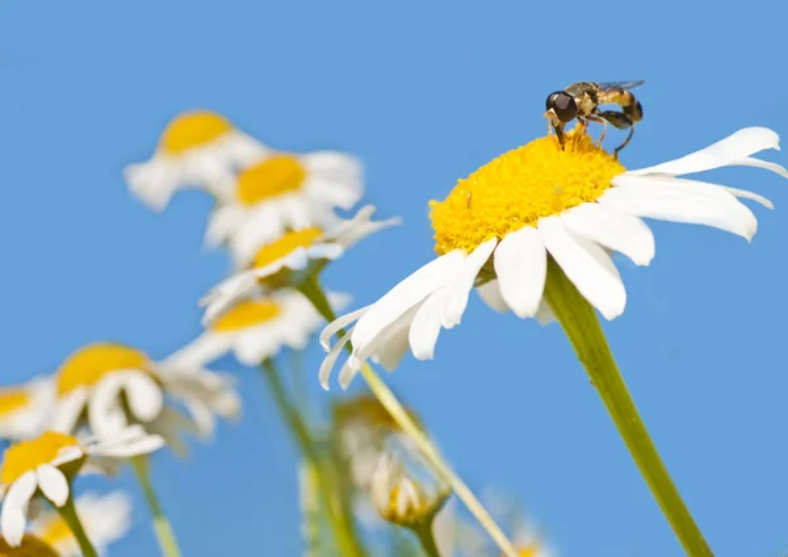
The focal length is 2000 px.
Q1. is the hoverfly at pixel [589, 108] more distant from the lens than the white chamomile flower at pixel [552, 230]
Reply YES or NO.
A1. YES

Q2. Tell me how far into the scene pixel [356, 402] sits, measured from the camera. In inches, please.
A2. Around 8.6 in.

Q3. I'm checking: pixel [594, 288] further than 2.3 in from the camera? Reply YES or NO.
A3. YES

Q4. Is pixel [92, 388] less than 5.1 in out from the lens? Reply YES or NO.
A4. NO

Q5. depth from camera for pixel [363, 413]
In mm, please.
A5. Close to 217 mm.

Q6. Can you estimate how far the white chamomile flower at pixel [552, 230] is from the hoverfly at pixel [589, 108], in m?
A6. I get 0.025 m.

